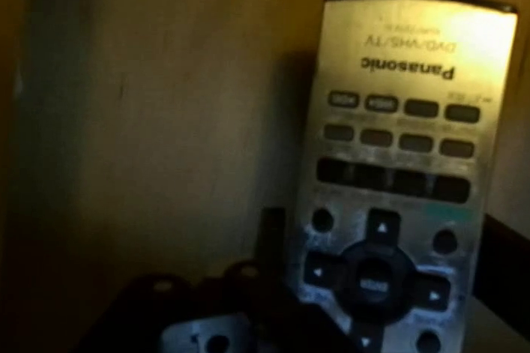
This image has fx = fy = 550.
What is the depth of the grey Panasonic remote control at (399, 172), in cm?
13.0
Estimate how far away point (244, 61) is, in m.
0.200
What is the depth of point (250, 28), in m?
0.198
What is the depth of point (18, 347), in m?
0.243
